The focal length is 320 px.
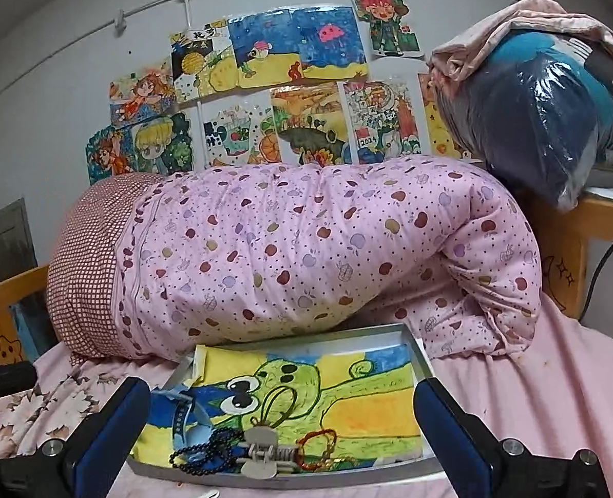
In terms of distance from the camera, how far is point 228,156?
1.11 meters

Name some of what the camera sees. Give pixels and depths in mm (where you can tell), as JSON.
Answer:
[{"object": "red bracelet", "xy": [319, 445]}, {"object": "black bead chain", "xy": [206, 454]}, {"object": "grey tray", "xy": [421, 348], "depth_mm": 371}]

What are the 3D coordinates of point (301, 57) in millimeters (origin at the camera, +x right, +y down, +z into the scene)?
(-4, -736, 1047)

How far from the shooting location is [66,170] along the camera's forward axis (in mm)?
1074

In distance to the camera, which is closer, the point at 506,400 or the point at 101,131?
the point at 506,400

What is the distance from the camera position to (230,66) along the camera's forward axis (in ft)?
3.41

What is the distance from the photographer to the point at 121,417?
7.4 centimetres

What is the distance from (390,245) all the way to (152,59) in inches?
48.71

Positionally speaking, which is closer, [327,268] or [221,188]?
[327,268]

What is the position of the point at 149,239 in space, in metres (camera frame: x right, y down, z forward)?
(-0.267, -0.022, 0.495)

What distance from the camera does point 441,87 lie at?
1.811 ft

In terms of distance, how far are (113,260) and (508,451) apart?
0.58m

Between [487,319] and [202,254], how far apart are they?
43.9cm

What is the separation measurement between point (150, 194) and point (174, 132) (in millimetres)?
616

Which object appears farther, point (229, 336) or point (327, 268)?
point (229, 336)

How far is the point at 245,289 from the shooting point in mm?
422

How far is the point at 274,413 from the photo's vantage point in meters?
0.35

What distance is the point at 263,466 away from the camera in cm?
22.7
